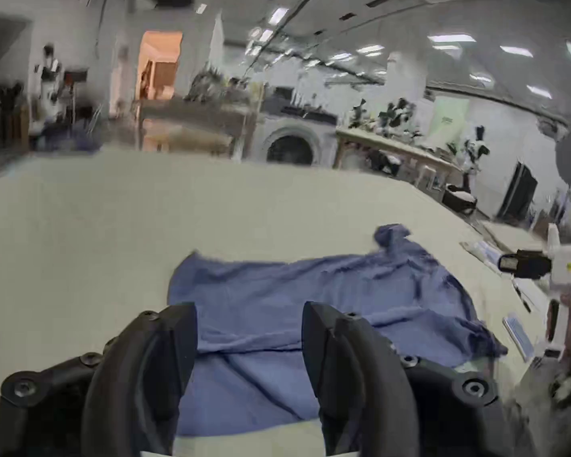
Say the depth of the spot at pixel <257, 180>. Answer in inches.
about 31.7in
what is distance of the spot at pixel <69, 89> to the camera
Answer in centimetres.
about 261.4cm
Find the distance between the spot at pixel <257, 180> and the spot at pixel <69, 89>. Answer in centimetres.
about 538.6cm
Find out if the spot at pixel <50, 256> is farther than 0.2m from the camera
yes
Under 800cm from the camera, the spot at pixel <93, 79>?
yes
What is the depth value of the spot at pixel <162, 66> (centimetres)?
about 433.5cm
